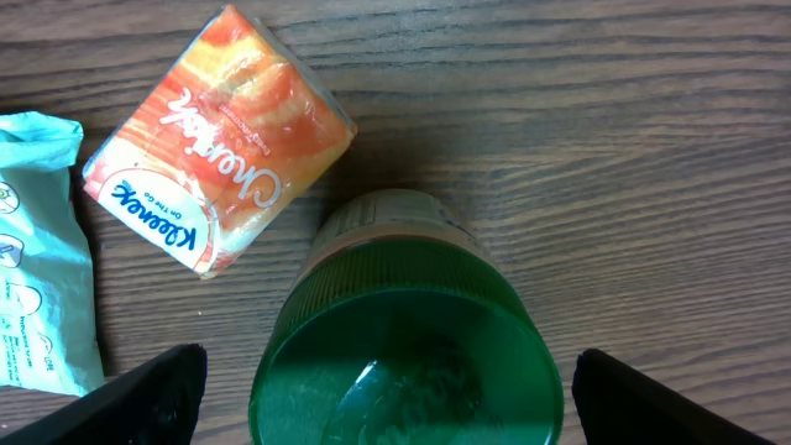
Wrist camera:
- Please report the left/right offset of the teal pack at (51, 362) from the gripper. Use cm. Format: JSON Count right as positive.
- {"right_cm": -12.6}
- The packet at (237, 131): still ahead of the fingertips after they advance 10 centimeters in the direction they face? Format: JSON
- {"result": false}
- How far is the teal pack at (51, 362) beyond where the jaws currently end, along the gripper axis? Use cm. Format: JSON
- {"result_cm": 3.9}
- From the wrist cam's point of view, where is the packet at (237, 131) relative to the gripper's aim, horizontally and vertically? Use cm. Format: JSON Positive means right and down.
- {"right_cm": -4.7, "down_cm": -4.5}
